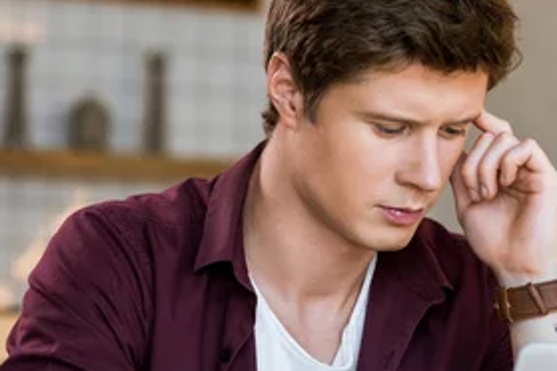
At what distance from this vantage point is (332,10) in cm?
169

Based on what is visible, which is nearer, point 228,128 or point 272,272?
point 272,272

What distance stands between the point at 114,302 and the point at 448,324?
1.13ft

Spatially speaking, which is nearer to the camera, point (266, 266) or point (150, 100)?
point (266, 266)

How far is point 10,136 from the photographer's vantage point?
4.95 m

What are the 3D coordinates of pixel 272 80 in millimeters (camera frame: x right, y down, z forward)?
(-5, -98, 1803)

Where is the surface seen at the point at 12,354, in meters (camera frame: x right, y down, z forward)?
(-0.22, 0.14, 1.63)

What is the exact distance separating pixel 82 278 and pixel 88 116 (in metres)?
3.34

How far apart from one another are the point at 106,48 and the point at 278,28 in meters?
3.41

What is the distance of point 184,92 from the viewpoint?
5264 millimetres

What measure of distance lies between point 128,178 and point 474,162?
11.3 ft

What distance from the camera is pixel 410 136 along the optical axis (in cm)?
166

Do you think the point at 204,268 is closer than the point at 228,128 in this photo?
Yes

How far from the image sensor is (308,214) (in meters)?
1.84

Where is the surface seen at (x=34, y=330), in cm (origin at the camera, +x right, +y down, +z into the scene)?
(-21, 12, 165)

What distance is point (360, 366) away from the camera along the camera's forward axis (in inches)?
69.9

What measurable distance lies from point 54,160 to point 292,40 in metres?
3.27

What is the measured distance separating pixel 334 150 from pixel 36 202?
11.4 ft

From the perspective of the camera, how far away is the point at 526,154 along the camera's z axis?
179 centimetres

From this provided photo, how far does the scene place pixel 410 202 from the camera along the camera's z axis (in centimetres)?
168

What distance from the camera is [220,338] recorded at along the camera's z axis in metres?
1.74
